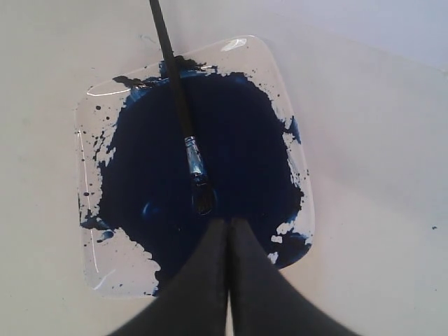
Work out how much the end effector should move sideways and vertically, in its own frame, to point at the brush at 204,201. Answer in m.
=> 0.020 m left, 0.089 m down
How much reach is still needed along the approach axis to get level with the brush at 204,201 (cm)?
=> 19.6 cm
